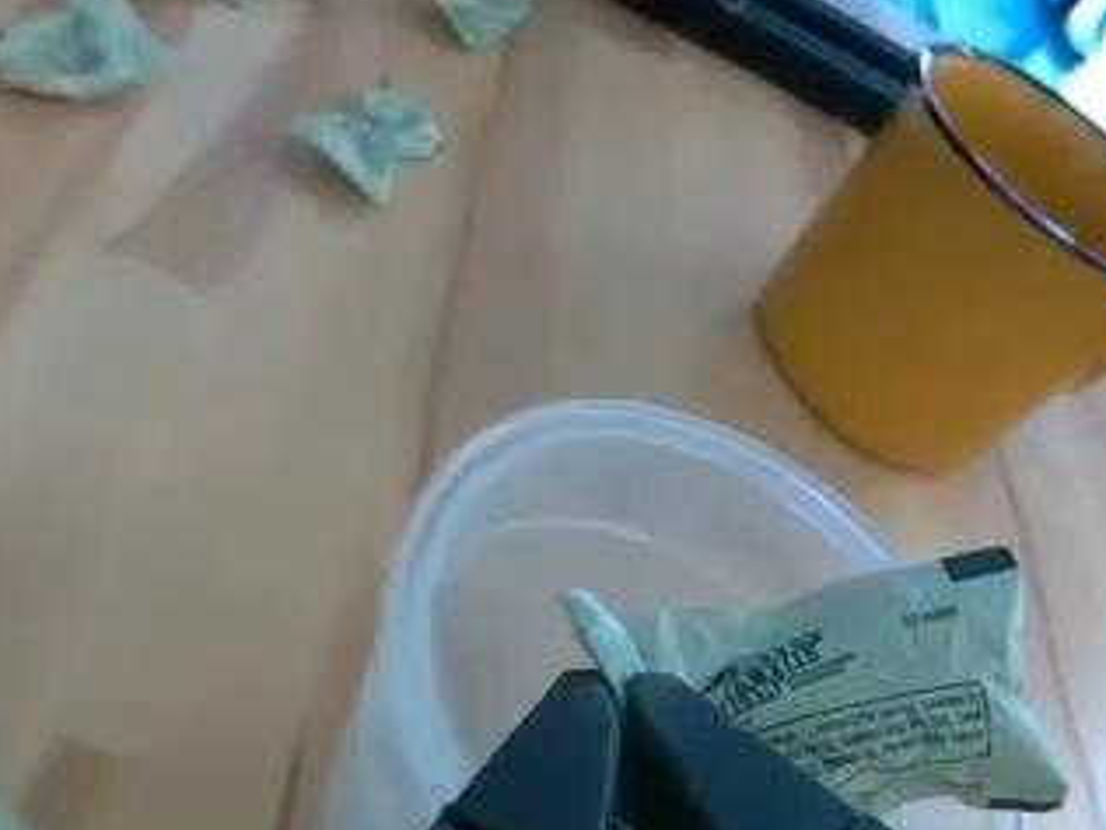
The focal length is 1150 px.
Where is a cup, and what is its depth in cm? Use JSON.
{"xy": [988, 267], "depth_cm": 31.8}
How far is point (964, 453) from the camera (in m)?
0.377
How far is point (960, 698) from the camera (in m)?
0.122
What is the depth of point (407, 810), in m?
0.146
